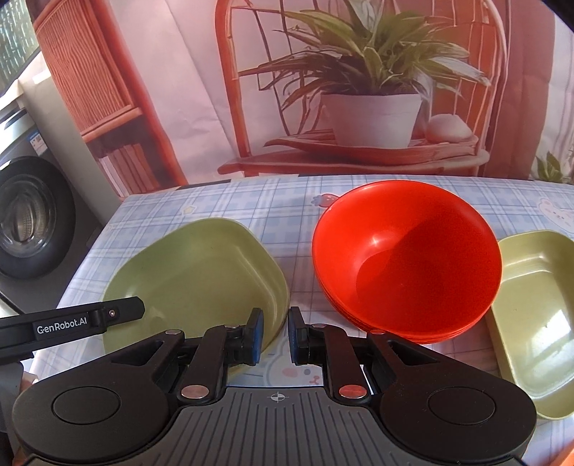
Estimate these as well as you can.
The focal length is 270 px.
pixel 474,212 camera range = 14 centimetres
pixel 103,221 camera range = 119 centimetres
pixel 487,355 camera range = 13 centimetres
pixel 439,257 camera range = 17 centimetres
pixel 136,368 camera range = 6 centimetres
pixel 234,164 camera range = 44 centimetres
